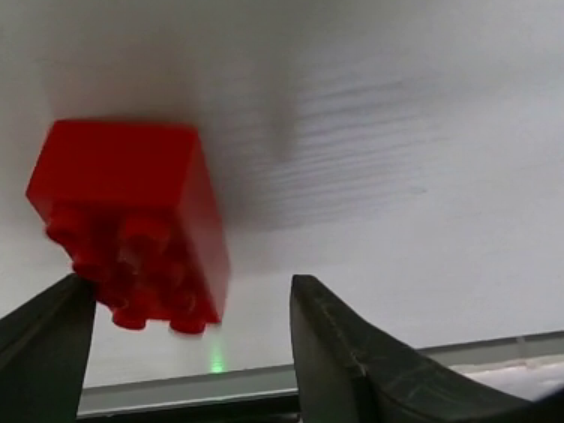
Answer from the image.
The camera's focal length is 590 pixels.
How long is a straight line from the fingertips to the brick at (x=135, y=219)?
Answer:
41 millimeters
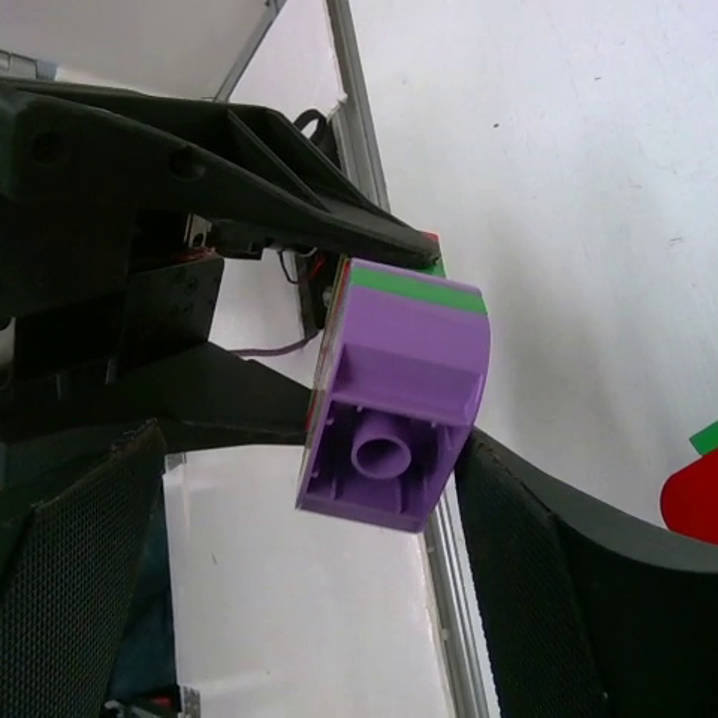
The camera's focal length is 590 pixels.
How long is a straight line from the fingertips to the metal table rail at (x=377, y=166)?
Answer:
416 millimeters
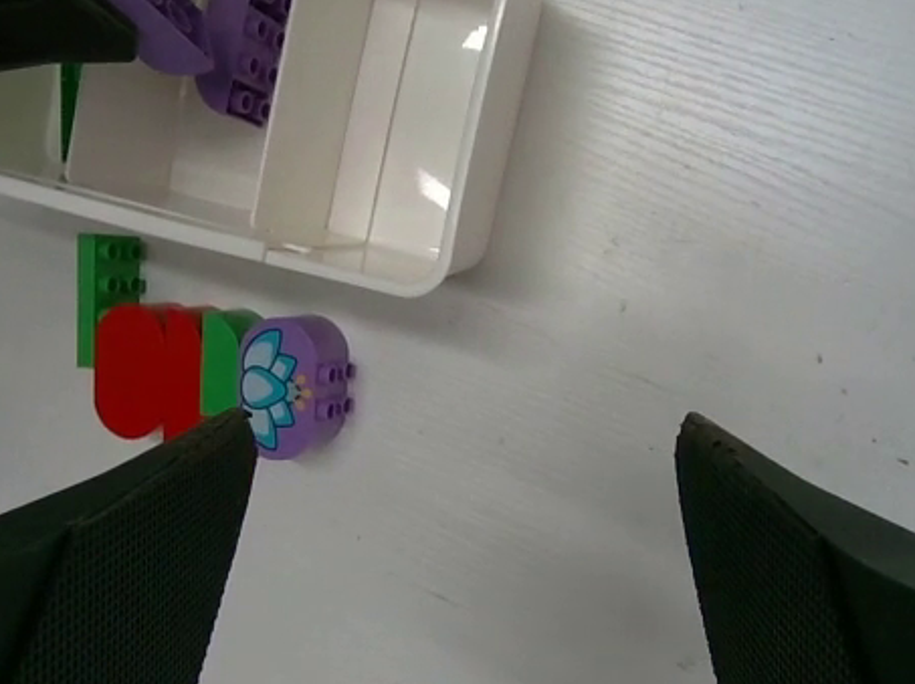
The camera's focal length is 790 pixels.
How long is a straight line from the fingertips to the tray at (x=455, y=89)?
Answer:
237 millimeters
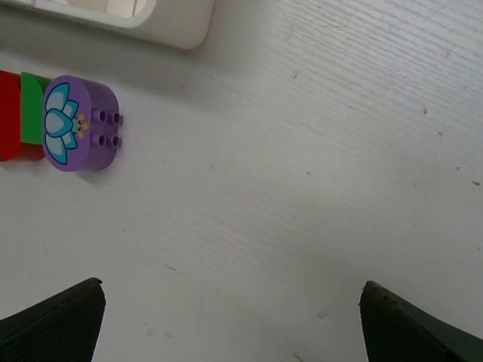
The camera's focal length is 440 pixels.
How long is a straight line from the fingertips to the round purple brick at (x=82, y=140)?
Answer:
197 millimeters
